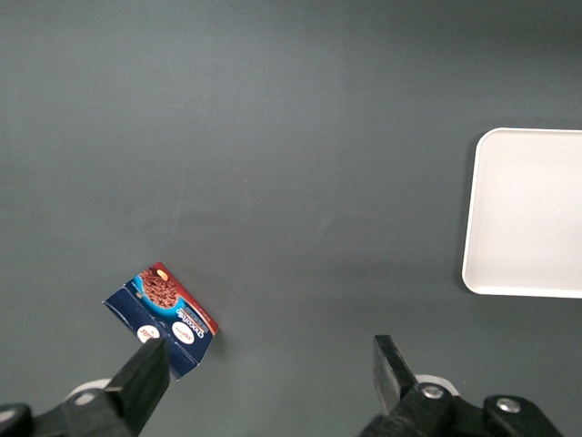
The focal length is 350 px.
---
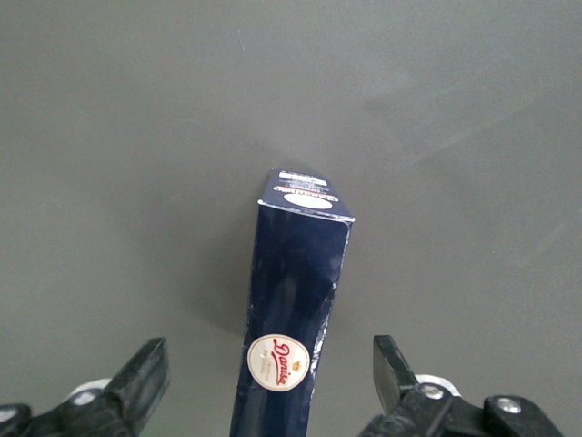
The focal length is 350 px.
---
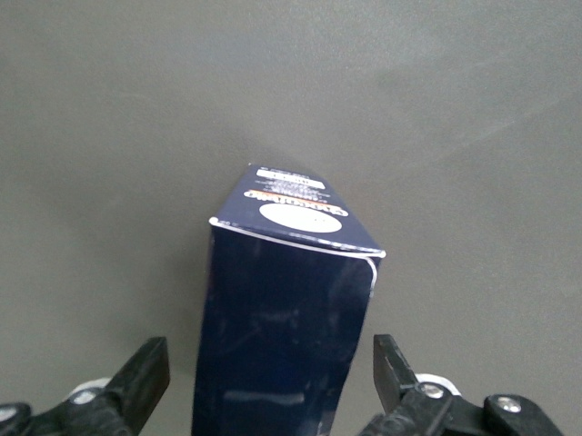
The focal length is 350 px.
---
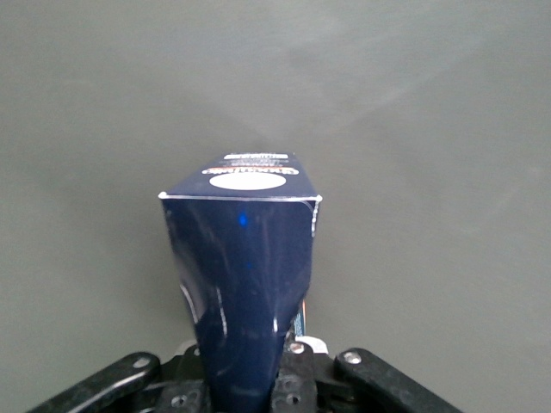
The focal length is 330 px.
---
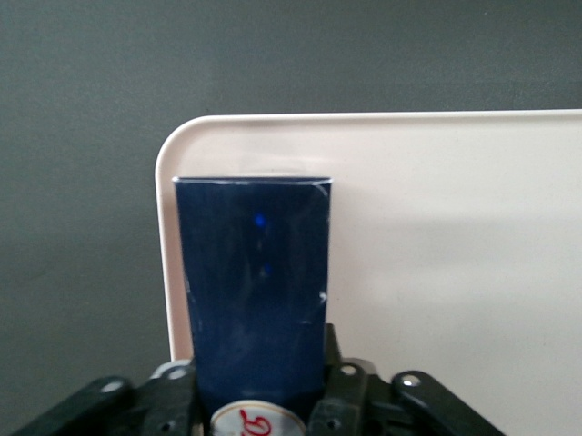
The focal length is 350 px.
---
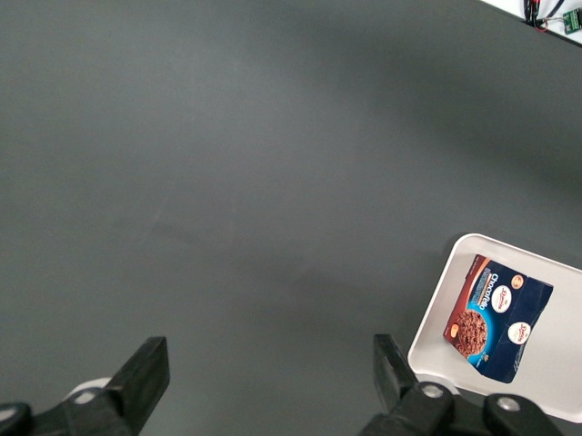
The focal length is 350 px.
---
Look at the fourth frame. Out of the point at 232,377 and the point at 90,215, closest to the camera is the point at 232,377.
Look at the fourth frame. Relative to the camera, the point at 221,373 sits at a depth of 9.5 centimetres.
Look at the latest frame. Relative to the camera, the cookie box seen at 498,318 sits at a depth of 49.4 centimetres.
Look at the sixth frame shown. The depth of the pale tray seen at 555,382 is 63.0 centimetres.
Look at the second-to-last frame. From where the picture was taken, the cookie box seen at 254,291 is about 9.6 centimetres away.
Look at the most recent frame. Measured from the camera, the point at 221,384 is 59.6 centimetres away.
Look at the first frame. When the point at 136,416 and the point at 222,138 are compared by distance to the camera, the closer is the point at 136,416.
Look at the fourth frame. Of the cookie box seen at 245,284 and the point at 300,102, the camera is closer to the cookie box seen at 245,284.
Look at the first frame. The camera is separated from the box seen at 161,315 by 51.3 centimetres.
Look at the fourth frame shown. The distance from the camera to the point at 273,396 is 8.5 centimetres.
